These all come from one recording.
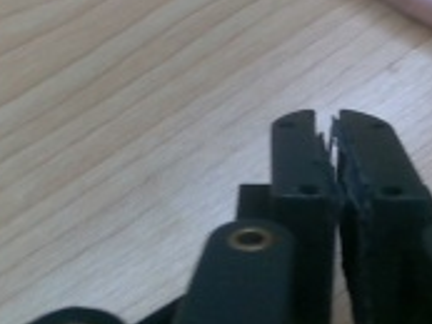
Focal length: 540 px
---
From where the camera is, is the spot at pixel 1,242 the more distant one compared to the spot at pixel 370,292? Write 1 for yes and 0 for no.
1
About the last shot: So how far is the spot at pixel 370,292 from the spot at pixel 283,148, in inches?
1
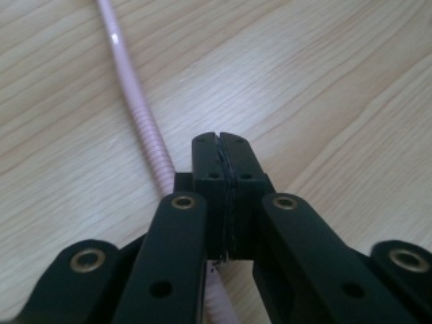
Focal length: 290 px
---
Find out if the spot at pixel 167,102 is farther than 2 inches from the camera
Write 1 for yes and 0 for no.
1
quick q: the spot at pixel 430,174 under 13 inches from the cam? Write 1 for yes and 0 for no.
1
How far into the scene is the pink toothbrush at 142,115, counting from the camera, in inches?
5
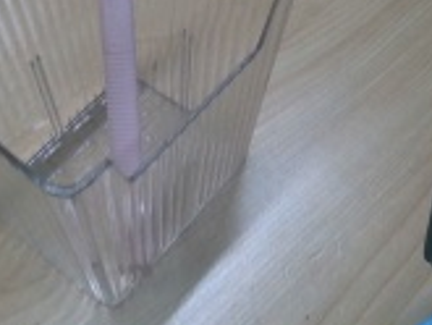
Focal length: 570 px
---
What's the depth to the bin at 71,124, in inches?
11
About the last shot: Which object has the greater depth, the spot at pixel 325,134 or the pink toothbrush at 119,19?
spot at pixel 325,134
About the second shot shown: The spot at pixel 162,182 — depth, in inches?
4
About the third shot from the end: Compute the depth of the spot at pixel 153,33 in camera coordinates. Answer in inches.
6
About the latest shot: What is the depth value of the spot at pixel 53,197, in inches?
5
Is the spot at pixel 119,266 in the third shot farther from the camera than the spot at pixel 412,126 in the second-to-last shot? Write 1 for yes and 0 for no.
1
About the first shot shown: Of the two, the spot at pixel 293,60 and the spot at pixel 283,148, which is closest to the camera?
spot at pixel 283,148
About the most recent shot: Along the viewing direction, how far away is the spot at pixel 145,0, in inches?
9
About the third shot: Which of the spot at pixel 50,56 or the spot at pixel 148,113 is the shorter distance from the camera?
spot at pixel 50,56
